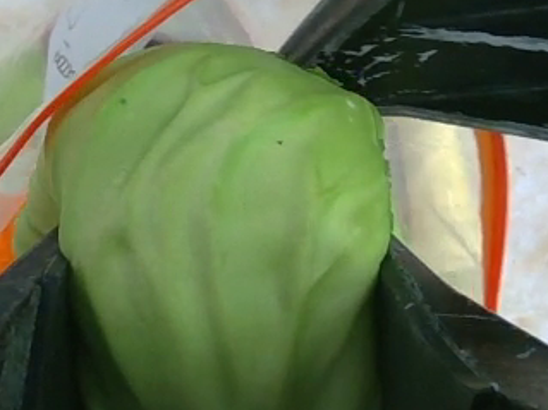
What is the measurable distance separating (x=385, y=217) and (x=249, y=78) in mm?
32

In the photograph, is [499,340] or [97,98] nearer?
[499,340]

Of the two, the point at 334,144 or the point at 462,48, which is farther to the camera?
the point at 462,48

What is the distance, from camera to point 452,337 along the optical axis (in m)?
0.091

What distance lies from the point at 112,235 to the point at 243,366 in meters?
0.028

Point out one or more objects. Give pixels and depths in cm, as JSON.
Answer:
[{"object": "cabbage", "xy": [225, 203], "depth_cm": 11.3}]

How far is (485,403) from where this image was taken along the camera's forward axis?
0.071 metres

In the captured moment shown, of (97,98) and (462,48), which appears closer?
(97,98)

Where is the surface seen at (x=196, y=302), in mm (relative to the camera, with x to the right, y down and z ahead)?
(-12, 14, 111)

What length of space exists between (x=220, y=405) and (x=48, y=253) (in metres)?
0.037

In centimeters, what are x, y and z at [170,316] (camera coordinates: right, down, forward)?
(-1.6, 1.6, 11.1)

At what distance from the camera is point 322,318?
0.114m

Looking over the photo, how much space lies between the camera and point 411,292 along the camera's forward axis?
0.352 ft

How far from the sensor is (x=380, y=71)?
0.160 metres

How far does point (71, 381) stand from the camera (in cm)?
11.5

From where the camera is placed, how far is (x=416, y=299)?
4.09 inches

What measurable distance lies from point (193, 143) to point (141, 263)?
0.020 m

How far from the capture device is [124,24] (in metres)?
0.184
